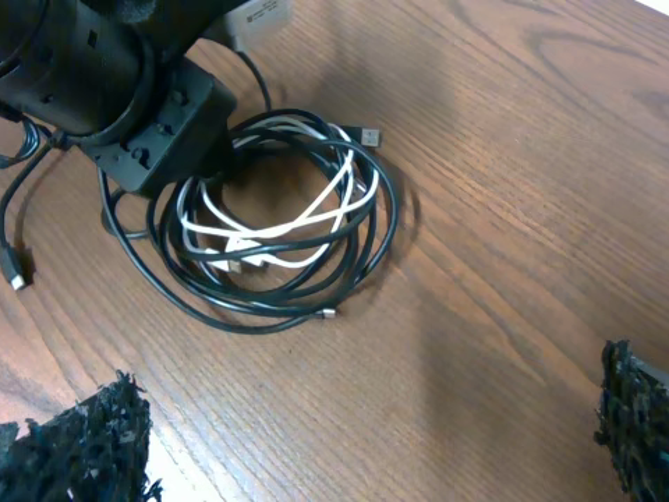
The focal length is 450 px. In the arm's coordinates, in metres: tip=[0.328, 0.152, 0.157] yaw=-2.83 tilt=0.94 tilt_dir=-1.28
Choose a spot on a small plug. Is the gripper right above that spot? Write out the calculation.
Small plug: pixel (7, 257)
Spot straight below the gripper: (353, 466)
Offset right in the picture ≈ -0.220 m
Offset up in the picture ≈ 0.116 m
Picture right, in the arm's axes = (cos(yaw), sin(yaw)) = (cos(-2.83), sin(-2.83)) = (-0.952, -0.307)
Picture up, in the arm's axes = (-sin(yaw), cos(yaw)) = (0.307, -0.952)
Move = offset right × picture right + offset up × picture up = -0.220 × (-0.952, -0.307) + 0.116 × (0.307, -0.952) = (0.245, -0.043) m
Target = tip + move = (0.328, 0.152) + (0.245, -0.043) = (0.573, 0.109) m
Length of the move = √(0.245² + (-0.043)²) = 0.249 m
Lined up (within 0.02 m)? 0.249 ≥ 0.02, so no
